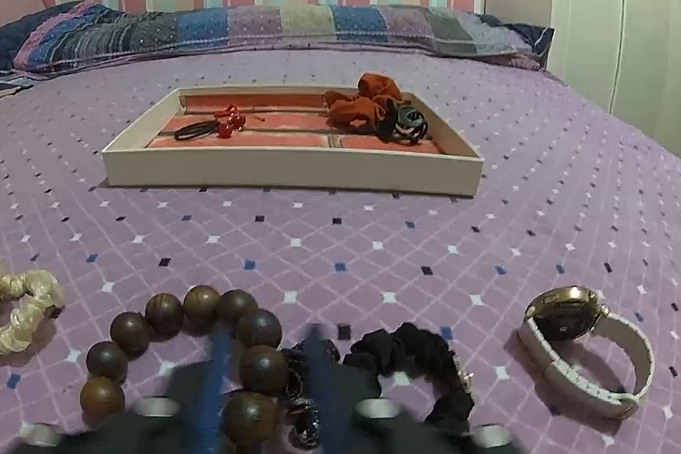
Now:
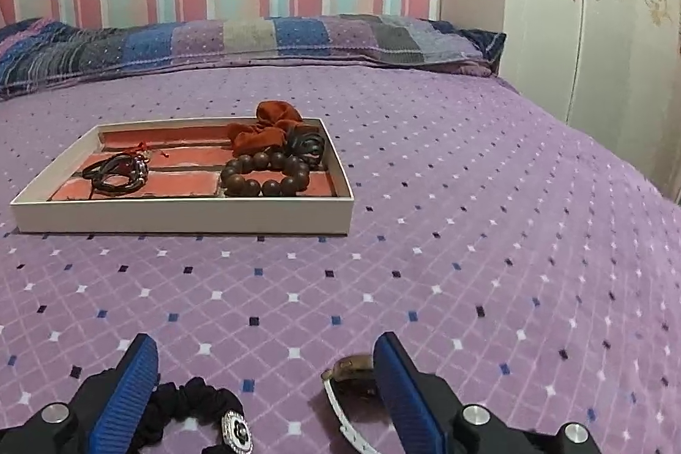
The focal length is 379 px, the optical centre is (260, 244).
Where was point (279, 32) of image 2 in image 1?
[337, 17]
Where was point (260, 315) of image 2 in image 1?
[430, 264]
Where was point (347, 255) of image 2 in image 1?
[482, 214]
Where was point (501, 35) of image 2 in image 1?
[549, 30]
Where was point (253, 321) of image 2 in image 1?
[426, 270]
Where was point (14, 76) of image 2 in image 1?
[60, 54]
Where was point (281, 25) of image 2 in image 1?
[338, 10]
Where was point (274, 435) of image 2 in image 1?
[488, 381]
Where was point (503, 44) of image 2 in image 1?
[551, 39]
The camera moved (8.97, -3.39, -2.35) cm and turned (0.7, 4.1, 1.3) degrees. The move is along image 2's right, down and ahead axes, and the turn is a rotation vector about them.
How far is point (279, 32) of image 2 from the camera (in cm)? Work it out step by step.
In image 1: (337, 17)
Lens distortion: too large to triangulate
Depth by eye: about 106.0 cm
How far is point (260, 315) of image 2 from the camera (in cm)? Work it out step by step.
In image 1: (430, 264)
Lens distortion: too large to triangulate
Depth by eye: about 24.9 cm
